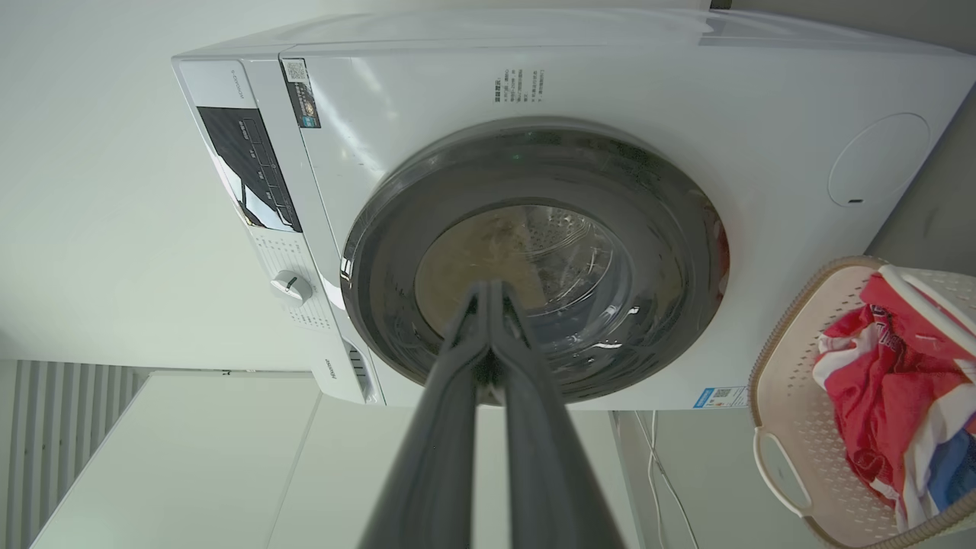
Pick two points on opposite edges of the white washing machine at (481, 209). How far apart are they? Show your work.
True size ≈ 81.0 cm
Edges: (238, 209), (891, 209)
Apparent size = 891 − 238 = 653 px
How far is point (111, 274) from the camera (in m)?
1.303
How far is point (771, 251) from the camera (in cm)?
47.7
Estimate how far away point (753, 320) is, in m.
0.555
